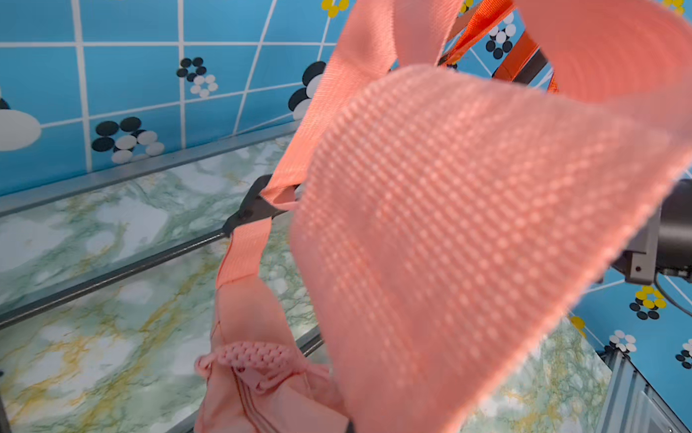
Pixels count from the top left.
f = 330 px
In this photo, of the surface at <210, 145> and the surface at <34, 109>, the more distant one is the surface at <210, 145>.
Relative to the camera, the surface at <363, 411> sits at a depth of 73 millimeters.
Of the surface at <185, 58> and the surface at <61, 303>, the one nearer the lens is the surface at <61, 303>.
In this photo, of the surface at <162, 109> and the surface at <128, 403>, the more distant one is the surface at <162, 109>.
